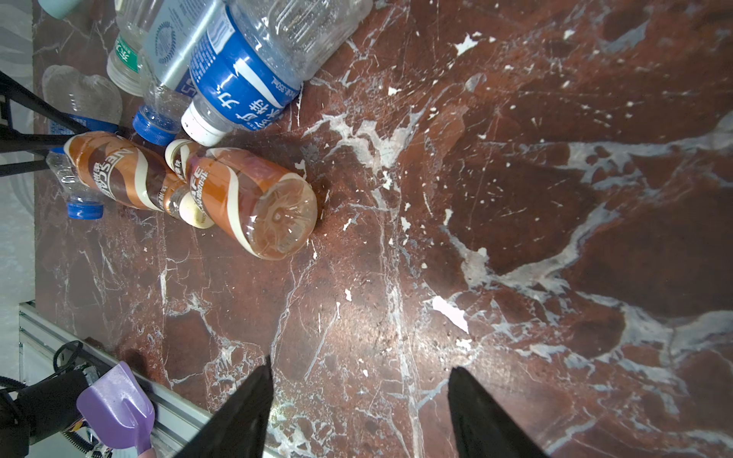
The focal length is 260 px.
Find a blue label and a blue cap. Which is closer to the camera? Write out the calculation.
Blue label: pixel (240, 86), depth ≈ 17.0 cm
Blue cap: pixel (80, 210), depth ≈ 32.6 cm
Comparison: 17.0 < 32.6
Closer to the camera: blue label
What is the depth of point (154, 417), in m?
0.306
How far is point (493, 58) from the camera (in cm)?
15.4
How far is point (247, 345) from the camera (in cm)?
24.4
